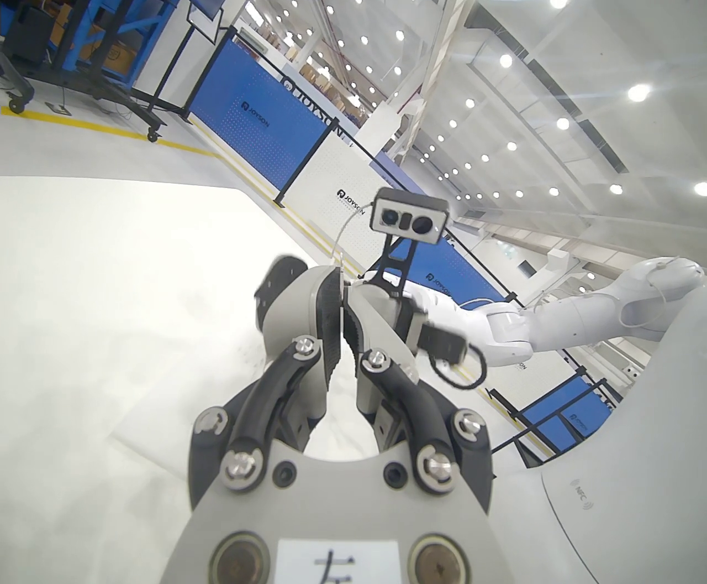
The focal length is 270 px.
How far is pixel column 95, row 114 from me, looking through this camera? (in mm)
Roughly 1621 millimeters.

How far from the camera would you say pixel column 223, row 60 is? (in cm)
Roughly 264.3 centimeters.

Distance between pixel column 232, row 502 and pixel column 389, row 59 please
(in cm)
Roughly 728.2 centimeters.

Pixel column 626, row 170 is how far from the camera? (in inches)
Roughly 149.2 inches.

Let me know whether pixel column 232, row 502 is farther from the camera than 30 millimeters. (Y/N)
Y.

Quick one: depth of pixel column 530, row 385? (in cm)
Roughly 356.7 centimeters.

